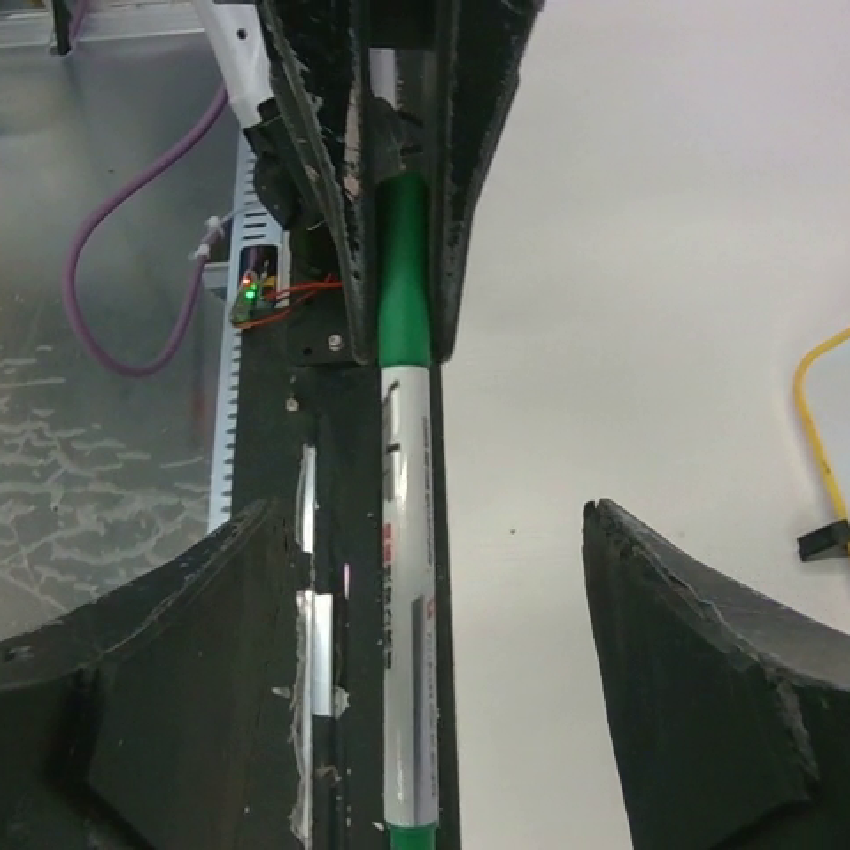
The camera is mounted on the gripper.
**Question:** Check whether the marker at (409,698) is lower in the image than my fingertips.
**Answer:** Yes.

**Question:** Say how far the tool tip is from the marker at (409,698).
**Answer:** It measures 0.037 m.

